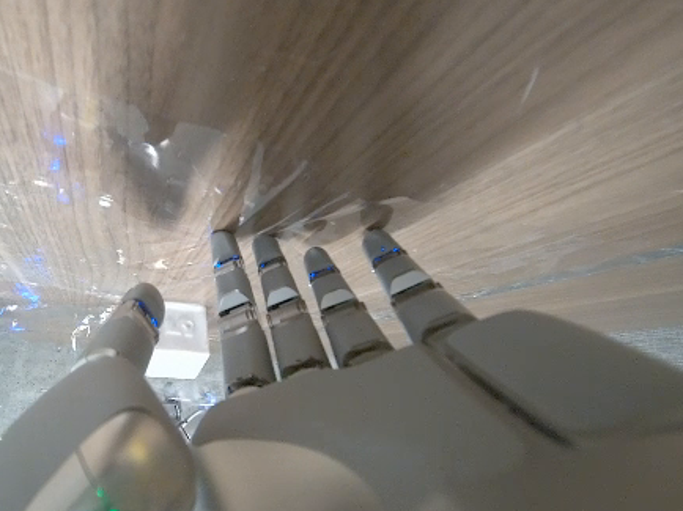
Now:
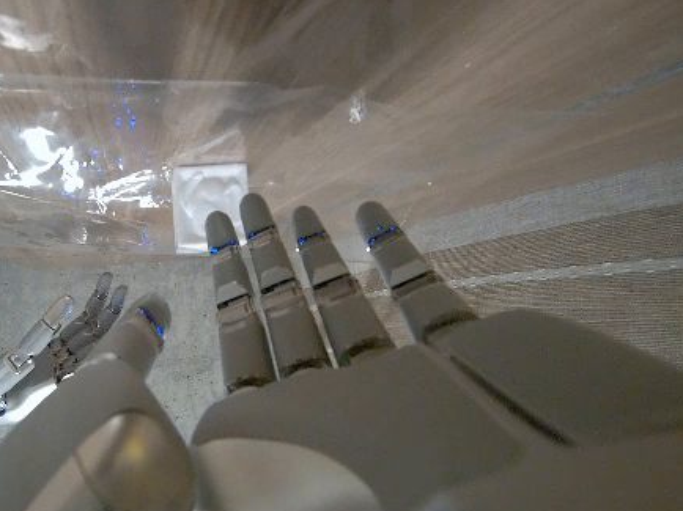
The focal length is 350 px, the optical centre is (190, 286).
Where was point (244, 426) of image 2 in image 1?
on the gripper
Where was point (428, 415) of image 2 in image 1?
on the gripper
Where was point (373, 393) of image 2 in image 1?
on the gripper
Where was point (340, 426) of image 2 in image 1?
on the gripper
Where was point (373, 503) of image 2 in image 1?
on the gripper
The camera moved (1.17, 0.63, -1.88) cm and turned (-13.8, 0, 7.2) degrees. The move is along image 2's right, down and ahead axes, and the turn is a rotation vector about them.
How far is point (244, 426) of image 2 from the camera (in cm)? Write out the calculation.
In image 1: it moves with the camera, so can't triangulate
Depth ≈ 6.4 cm
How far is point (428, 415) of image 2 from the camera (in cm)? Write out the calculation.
In image 1: it moves with the camera, so can't triangulate
Depth ≈ 5.4 cm
